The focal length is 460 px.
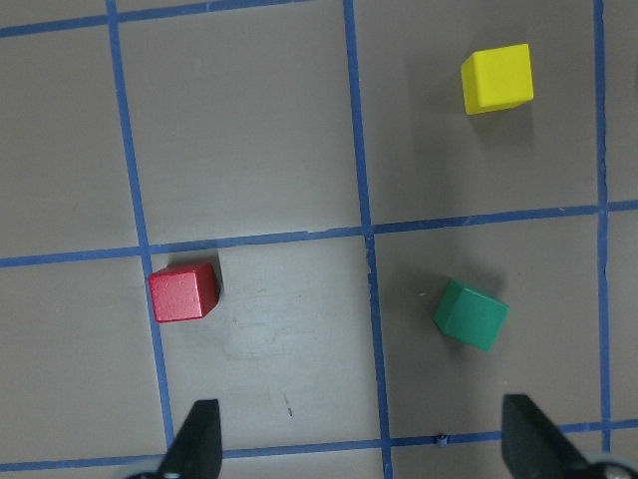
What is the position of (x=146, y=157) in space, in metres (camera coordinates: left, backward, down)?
(0.185, -0.487, -0.089)

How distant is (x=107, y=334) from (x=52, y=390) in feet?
0.308

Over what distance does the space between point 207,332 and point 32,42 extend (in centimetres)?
35.4

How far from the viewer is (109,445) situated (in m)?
0.527

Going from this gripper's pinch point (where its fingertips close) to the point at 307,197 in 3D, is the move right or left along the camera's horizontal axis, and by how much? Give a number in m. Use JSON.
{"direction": "left", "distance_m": 0.027}

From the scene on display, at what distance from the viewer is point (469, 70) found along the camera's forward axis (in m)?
0.435

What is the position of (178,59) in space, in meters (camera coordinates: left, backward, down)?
(0.146, -0.473, -0.186)

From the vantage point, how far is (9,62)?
0.478 meters

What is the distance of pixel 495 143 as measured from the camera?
47.3 centimetres

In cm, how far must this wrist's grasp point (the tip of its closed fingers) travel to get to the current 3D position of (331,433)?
38.9

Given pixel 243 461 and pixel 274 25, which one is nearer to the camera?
pixel 274 25

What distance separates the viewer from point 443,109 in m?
0.471

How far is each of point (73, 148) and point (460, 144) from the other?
404 mm

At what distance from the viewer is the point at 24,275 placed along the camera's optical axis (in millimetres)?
506

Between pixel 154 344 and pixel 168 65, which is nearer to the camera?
pixel 168 65

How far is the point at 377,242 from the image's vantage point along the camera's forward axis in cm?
48.9

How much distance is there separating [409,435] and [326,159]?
31.7cm

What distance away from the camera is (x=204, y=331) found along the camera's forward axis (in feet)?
1.666

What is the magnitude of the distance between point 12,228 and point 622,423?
0.699 metres

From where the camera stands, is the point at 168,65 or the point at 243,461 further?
the point at 243,461

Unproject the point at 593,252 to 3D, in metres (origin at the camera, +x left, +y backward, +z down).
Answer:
(-0.284, -0.483, 0.012)

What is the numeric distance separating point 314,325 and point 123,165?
26.6cm

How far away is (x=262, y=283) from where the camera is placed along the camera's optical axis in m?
0.499

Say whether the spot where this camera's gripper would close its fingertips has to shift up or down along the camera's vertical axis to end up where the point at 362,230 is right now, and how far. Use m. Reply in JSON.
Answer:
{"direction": "up", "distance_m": 0.069}

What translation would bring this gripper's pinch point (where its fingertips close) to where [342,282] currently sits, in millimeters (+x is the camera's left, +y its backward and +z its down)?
(-10, -336, -13)
